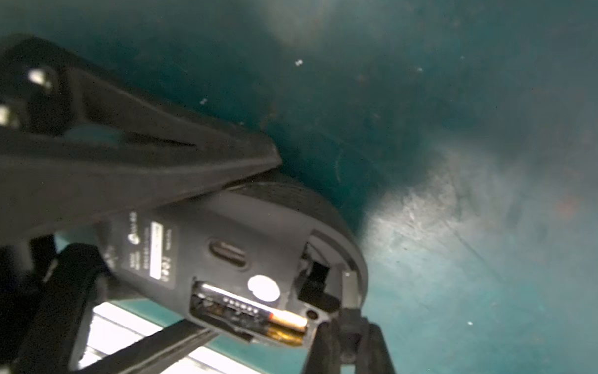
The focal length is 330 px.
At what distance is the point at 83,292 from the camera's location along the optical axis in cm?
12.6

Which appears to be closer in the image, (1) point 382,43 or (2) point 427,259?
(1) point 382,43

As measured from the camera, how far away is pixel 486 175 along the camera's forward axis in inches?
4.10

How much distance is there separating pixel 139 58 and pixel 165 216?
0.169ft

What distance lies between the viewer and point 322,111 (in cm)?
10.8

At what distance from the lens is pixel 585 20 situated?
78 mm

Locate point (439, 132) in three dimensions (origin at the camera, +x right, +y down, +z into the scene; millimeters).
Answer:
(46, -17, 102)

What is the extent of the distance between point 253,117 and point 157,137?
0.030 m

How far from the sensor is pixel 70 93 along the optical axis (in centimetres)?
10.4

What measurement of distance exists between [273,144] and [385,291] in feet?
0.241

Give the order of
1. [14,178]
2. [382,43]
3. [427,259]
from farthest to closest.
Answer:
[427,259]
[382,43]
[14,178]

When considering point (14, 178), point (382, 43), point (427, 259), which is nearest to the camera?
point (14, 178)

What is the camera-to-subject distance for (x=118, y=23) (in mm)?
113

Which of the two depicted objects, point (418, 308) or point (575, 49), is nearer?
point (575, 49)

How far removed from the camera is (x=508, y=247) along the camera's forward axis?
0.114 metres

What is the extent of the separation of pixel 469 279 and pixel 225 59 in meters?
0.116

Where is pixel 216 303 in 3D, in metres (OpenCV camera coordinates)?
(-0.026, 0.035, 0.118)

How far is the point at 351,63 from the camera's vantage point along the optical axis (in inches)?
3.89

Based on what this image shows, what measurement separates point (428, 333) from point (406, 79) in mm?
103

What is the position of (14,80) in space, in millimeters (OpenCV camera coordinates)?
(-69, -25, 89)

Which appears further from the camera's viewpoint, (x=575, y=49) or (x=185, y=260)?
(x=185, y=260)

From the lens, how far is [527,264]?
115 mm

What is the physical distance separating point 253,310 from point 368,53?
8.5 centimetres
